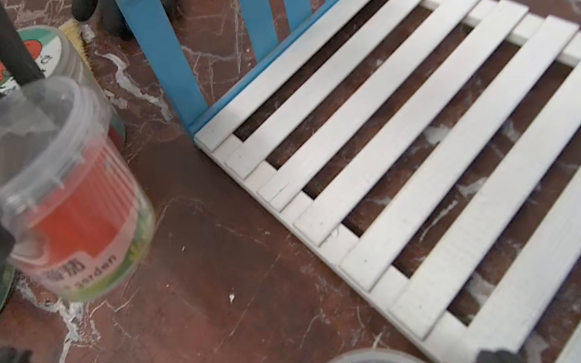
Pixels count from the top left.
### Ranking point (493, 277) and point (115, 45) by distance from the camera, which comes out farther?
point (115, 45)

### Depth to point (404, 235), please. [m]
0.253

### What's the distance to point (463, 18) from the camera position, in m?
0.322

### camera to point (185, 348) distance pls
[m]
0.263

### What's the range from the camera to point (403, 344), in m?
0.247

